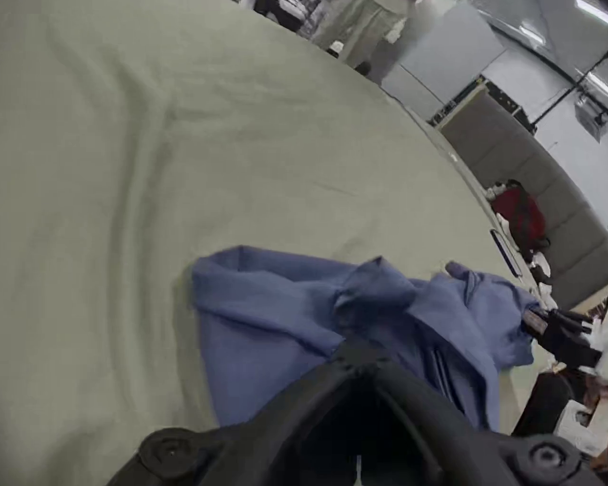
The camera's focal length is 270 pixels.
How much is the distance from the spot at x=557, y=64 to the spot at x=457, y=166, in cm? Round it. 745 cm
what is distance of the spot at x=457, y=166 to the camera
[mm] 860 mm
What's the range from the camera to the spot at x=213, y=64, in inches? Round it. 12 in
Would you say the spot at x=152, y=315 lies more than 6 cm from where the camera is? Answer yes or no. yes
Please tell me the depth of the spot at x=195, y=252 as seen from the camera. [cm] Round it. 16 cm
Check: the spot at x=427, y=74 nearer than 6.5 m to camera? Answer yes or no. yes
